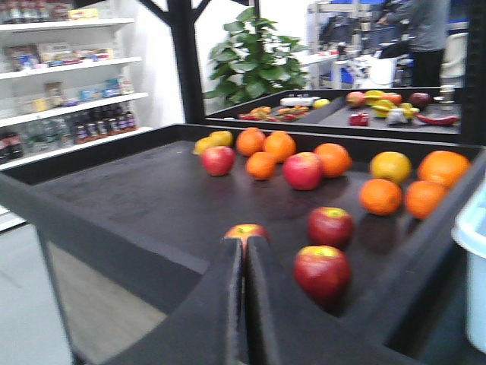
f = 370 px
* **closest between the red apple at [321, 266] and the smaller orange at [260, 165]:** The red apple.
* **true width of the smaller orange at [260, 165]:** 8.0 centimeters.
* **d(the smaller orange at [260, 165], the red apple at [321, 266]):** 52.9 centimeters.
